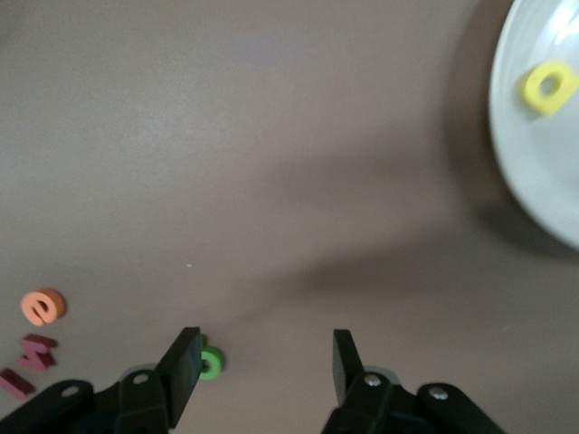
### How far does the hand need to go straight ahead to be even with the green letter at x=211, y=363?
8.7 cm ahead.

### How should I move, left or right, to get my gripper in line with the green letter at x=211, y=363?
Left!

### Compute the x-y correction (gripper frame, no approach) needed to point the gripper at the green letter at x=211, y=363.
The gripper should go 4.8 cm left and 5.8 cm down.

